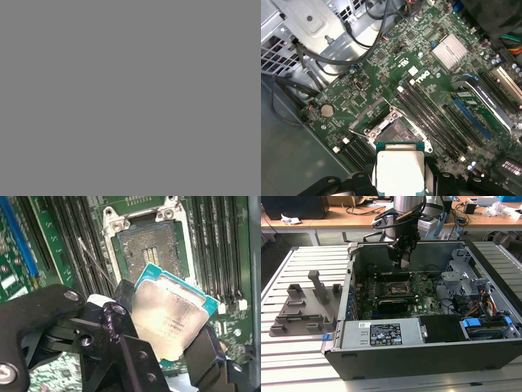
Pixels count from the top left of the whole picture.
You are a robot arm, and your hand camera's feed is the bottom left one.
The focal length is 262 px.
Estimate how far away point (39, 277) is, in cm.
26.2
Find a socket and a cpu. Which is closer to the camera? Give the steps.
Socket: at (148, 246), depth ≈ 24.3 cm
Cpu: at (168, 315), depth ≈ 14.0 cm
Compare the depths: 14.0 < 24.3
Closer: cpu
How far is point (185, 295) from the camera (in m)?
0.140
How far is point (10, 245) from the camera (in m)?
0.226
